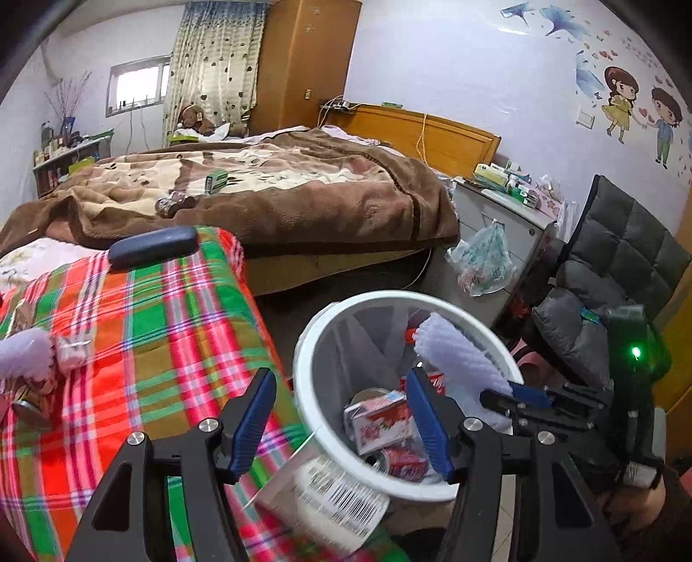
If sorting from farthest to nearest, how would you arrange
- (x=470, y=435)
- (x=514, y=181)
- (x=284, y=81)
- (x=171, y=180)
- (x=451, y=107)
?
1. (x=284, y=81)
2. (x=451, y=107)
3. (x=514, y=181)
4. (x=171, y=180)
5. (x=470, y=435)

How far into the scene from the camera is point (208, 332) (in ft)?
0.749

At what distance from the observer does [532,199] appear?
2.643 ft

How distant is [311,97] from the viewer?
1622mm

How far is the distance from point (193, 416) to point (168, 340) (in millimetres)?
86

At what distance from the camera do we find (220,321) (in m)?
0.242

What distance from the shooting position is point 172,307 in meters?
0.243

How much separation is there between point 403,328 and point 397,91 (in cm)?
179.8

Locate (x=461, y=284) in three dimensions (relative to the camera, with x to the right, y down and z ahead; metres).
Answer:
(0.447, -0.073, 0.936)

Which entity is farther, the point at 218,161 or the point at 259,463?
the point at 218,161

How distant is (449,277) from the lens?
1.044 m

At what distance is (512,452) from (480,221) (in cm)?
97.6

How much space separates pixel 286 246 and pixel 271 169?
52.7 cm

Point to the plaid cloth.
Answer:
(143,328)

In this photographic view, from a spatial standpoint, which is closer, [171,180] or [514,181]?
[171,180]

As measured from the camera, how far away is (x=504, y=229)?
2.585 feet

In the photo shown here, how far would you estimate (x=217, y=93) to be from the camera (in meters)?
1.686

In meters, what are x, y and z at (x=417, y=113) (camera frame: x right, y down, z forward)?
(0.436, -1.113, 1.228)
